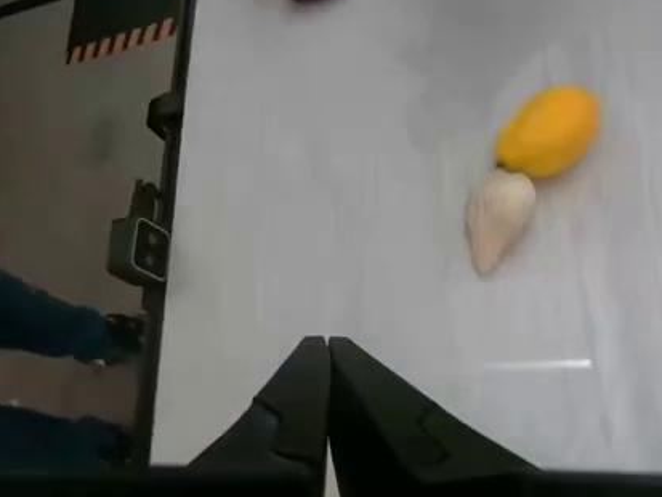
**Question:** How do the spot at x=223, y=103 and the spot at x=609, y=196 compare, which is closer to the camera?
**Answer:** the spot at x=609, y=196

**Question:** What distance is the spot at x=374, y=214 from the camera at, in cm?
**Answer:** 39.2 centimeters

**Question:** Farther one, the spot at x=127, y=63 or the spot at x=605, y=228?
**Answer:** the spot at x=127, y=63

